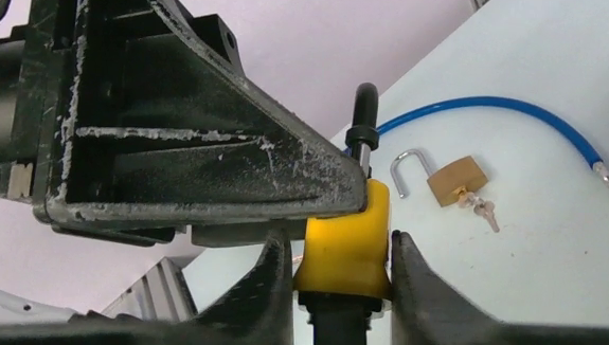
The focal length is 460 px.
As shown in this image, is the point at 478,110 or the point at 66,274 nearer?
the point at 478,110

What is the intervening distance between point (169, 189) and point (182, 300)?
1.785 ft

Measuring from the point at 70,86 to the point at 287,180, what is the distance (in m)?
0.07

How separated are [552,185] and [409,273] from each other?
38.1 centimetres

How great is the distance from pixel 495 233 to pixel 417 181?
0.14 meters

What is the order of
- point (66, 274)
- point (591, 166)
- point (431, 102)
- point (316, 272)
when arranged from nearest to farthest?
point (316, 272) < point (591, 166) < point (431, 102) < point (66, 274)

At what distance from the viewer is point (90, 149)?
130 millimetres

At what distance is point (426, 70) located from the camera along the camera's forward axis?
0.72m

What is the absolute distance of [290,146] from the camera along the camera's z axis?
0.12m

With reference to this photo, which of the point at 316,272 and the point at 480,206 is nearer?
the point at 316,272

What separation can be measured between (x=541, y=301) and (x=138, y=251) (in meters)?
0.60

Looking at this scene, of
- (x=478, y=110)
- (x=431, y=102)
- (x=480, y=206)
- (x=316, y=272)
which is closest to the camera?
(x=316, y=272)

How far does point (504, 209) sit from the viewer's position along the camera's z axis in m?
0.43

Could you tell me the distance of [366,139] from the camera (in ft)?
0.44

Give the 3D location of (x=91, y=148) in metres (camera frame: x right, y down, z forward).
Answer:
(-0.057, -0.006, 0.129)

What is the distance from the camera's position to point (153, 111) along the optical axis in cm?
13.6

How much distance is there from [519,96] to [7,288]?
746mm

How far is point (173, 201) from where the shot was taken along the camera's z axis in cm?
12.6

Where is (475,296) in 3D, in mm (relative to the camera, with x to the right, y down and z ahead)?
(148, 108, 379)

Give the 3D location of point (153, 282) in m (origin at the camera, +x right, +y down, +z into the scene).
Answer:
(-0.227, 0.167, 0.710)

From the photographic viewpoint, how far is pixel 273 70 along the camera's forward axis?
732 mm

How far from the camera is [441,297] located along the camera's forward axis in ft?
0.29
